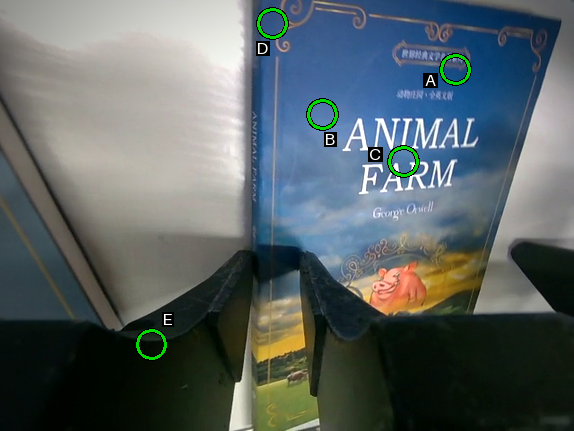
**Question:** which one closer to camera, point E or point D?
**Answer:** point E

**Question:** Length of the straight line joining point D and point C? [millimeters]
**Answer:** 77

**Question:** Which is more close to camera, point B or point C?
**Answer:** point B

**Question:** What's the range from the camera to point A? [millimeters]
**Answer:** 141

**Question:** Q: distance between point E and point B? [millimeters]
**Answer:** 103

